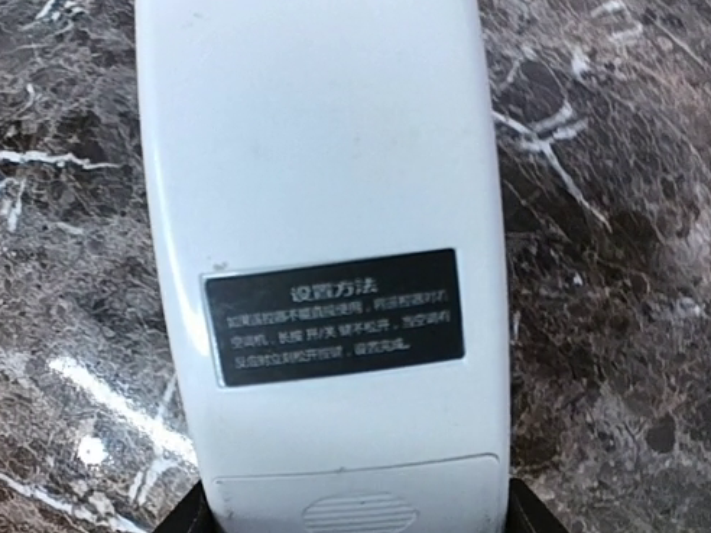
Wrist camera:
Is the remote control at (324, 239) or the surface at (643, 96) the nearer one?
The remote control at (324, 239).
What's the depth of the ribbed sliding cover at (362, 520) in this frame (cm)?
7.5 cm.
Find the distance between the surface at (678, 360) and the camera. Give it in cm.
17.8 cm.
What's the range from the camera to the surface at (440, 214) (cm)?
6.8 cm.
